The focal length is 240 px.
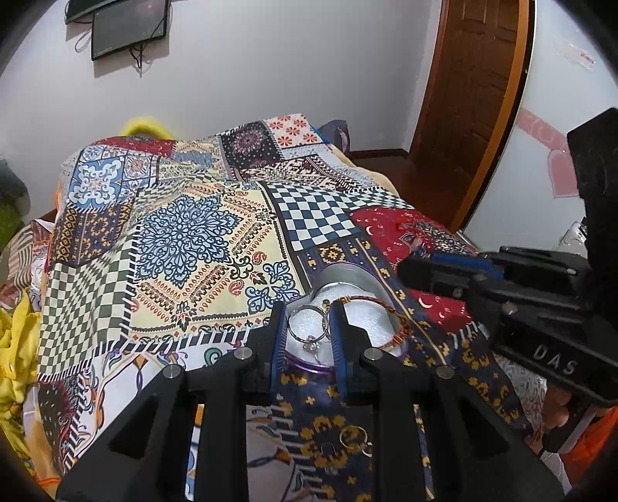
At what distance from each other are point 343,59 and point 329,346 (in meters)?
1.630

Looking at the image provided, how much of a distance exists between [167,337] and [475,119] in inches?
76.99

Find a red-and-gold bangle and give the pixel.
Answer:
(390, 312)

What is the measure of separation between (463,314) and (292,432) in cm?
19.0

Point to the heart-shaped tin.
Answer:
(349, 274)

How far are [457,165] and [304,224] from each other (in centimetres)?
177.8

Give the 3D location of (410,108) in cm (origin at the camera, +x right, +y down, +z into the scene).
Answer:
(87.4, -122.9, 167.3)

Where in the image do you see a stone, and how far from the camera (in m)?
(312, 346), 0.157 m

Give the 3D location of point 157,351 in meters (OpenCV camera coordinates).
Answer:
(-0.121, 0.081, 0.147)

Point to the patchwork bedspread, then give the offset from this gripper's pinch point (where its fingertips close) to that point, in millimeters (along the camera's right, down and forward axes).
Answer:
(185,231), offset (-137, -54, 107)

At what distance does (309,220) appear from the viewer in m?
0.290

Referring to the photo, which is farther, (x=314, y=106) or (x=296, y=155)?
(x=314, y=106)

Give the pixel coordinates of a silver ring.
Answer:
[307,328]

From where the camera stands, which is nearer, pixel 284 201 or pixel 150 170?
pixel 284 201

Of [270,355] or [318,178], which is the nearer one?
[270,355]

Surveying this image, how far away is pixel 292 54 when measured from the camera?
3.304ft

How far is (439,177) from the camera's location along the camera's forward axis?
1702 millimetres

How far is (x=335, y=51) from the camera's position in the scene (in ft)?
3.564

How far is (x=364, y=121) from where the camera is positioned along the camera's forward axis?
62.47 inches

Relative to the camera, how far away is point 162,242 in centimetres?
22.6

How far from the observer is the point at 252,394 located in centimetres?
6.5

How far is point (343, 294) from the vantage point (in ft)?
0.640
